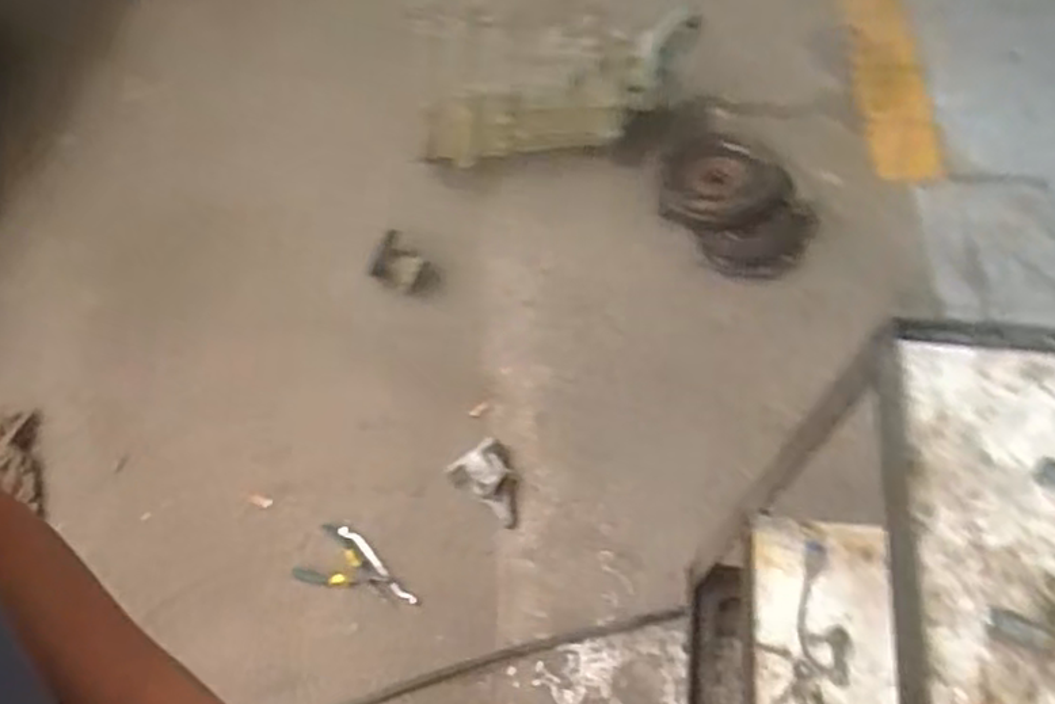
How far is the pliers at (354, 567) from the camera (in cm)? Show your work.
Edge pixels: (292, 573), (419, 599)
Actual span across the view ≈ 22.4 cm
Span in the image = √((419 − 292)² + (599 − 573)²) = 130 px
Focal length ≈ 900 px
Depth = focal length × actual span / span in the image = 900 × 22.4 / 130 = 155.1 cm
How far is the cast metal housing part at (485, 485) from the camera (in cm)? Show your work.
Edge pixels: (447, 465), (516, 523)
Actual span across the view ≈ 15.6 cm
Span in the image = √((516 − 447)² + (523 − 465)²) = 90 px
Depth = focal length × actual span / span in the image = 900 × 15.6 / 90 = 156.0 cm
